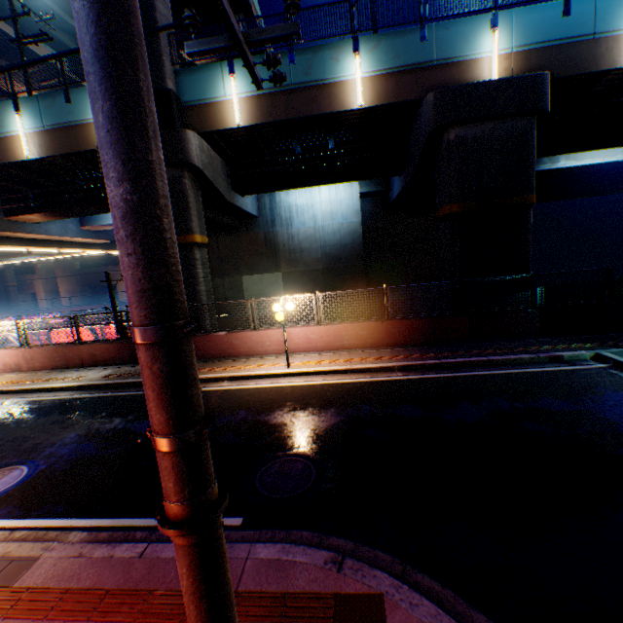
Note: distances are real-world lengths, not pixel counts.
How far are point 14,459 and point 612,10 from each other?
22770 mm

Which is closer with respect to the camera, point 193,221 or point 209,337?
point 209,337

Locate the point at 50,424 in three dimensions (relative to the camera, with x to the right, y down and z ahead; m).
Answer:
(-7.04, 3.05, 8.39)

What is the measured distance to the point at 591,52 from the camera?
11.5m

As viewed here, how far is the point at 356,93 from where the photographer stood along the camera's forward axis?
12.5 meters

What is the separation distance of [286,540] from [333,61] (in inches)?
606

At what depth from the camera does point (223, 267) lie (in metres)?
23.2

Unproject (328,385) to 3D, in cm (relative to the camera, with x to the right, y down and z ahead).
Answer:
(50, 218, 912)

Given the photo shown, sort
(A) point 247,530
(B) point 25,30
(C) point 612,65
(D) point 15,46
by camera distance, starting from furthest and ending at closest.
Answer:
(D) point 15,46
(B) point 25,30
(C) point 612,65
(A) point 247,530

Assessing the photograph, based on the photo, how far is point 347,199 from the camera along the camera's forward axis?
2156 cm

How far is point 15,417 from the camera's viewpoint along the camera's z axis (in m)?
9.16

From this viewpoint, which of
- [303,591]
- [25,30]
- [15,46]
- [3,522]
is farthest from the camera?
[15,46]

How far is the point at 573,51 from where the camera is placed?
1155 cm

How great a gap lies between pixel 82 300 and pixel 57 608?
7089 cm

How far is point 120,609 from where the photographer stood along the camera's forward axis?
3.24 metres

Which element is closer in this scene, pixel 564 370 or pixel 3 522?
pixel 3 522

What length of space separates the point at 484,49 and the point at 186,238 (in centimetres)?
1379

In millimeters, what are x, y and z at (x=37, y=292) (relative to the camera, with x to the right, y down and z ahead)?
(-53661, -3717, 61000)

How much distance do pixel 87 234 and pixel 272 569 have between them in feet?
93.0

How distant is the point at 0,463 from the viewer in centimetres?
670

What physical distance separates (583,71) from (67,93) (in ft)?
68.4

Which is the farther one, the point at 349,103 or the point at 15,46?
the point at 15,46

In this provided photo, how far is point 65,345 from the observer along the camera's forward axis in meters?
13.2
